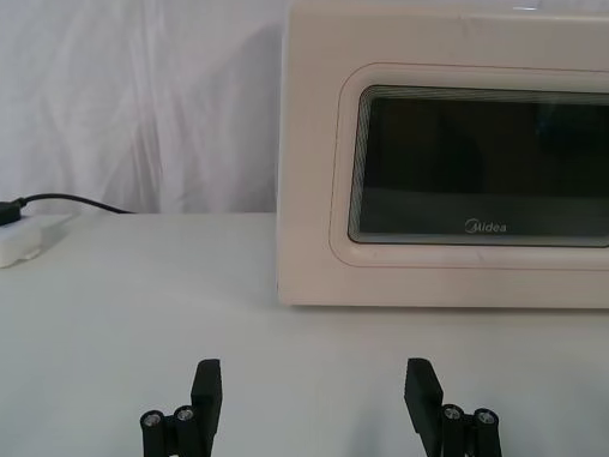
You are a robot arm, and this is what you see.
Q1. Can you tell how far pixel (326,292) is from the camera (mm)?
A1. Approx. 397 millimetres.

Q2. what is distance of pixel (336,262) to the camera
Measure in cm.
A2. Approx. 38.6 centimetres.

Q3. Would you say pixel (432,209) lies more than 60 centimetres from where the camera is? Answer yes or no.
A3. No.

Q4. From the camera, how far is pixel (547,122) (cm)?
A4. Approx. 35.6 centimetres.

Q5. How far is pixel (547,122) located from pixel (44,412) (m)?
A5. Approx. 0.403 metres.

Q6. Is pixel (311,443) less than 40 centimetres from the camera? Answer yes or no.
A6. Yes.

